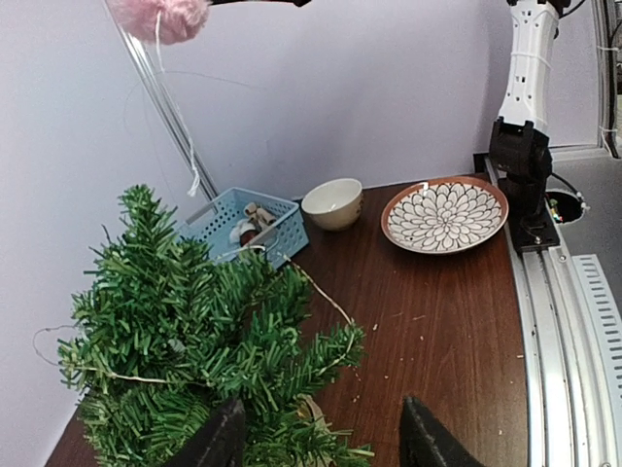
- farther from viewpoint the surface at (x=289, y=16) vs the surface at (x=316, y=313): The surface at (x=289, y=16)
- the surface at (x=85, y=310) camera distance: 14.1 cm
- the surface at (x=284, y=169) distance from lens: 81.6 cm
- the surface at (x=486, y=276) vs the surface at (x=218, y=316) nearer camera: The surface at (x=218, y=316)
- d(the surface at (x=486, y=276), the surface at (x=316, y=313)): 24.5 cm
- depth to the surface at (x=565, y=217): 41.3 cm
